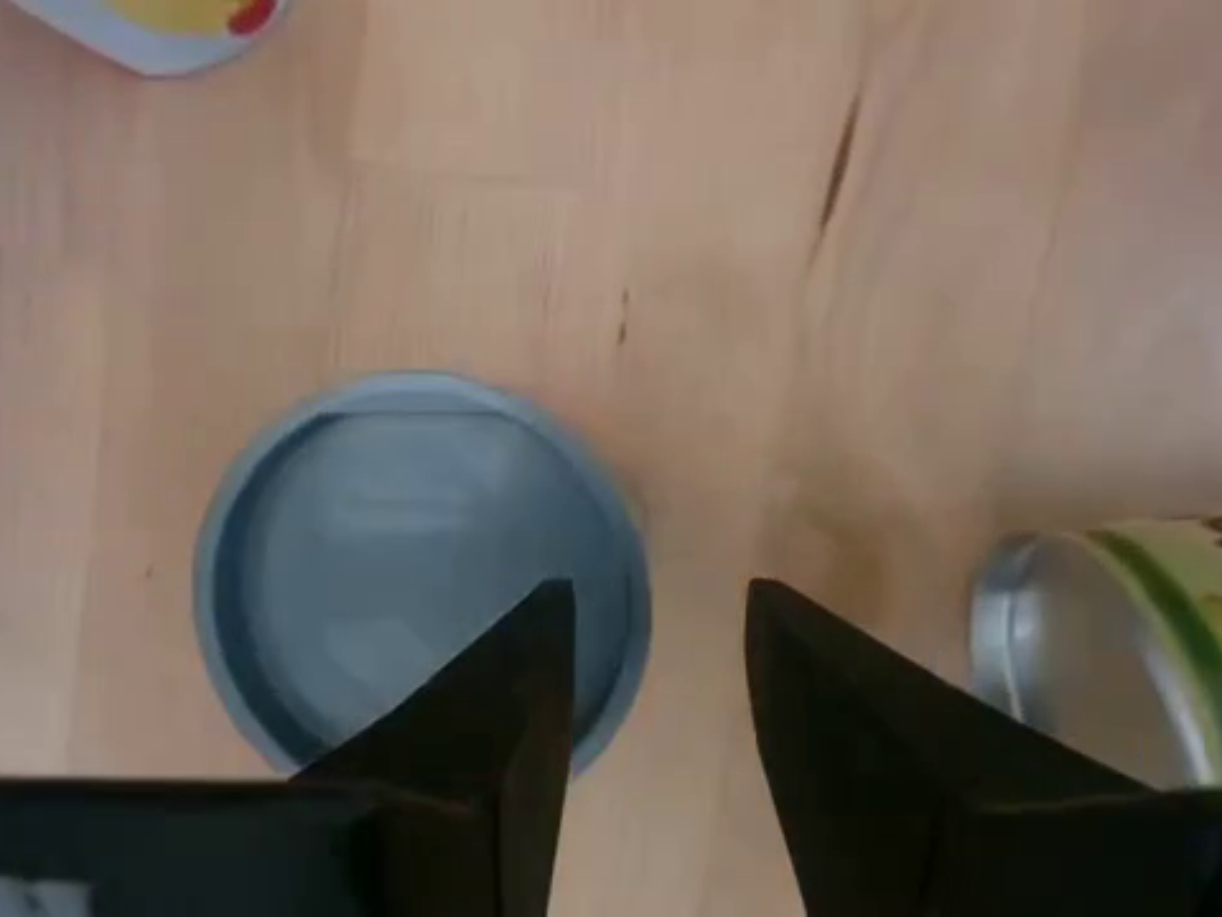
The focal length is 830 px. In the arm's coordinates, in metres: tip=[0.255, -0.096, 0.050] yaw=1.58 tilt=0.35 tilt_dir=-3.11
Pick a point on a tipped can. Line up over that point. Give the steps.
Tipped can: pixel (1185, 648)
Going straight down, the gripper lands at: (636, 565)
Gap right in the image ≈ 0.071 m
Gap up in the image ≈ -0.005 m
Image right, in the arm's axes = (cos(yaw), sin(yaw)) = (cos(1.58), sin(1.58)) = (-0.009, 1.000)
Image up, in the arm's axes = (-sin(yaw), cos(yaw)) = (-1.000, -0.009)
Move = gap right * image right + gap up * image up = 0.071 * (-0.009, 1.000) + (-0.005) * (-1.000, -0.009) = (0.004, 0.071) m
Goal = tip + move = (0.255, -0.096) + (0.004, 0.071) = (0.259, -0.025) m
Distance to move = sqrt(0.004^2 + 0.071^2) = 0.071 m
Lined up before the move (within 0.02 m)? 0.071 >= 0.02, so no
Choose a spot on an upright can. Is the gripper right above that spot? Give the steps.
Upright can: pixel (418, 584)
Going straight down, the gripper lands at: (636, 565)
Gap right in the image ≈ -0.043 m
Gap up in the image ≈ -0.004 m
Image right, in the arm's axes = (cos(yaw), sin(yaw)) = (cos(1.58), sin(1.58)) = (-0.009, 1.000)
Image up, in the arm's axes = (-sin(yaw), cos(yaw)) = (-1.000, -0.009)
Move = gap right * image right + gap up * image up = -0.043 * (-0.009, 1.000) + (-0.004) * (-1.000, -0.009) = (0.004, -0.043) m
Goal = tip + move = (0.255, -0.096) + (0.004, -0.043) = (0.259, -0.139) m
Distance to move = sqrt(0.004^2 + (-0.043)^2) = 0.043 m
Lined up (within 0.02 m)? 0.043 >= 0.02, so no
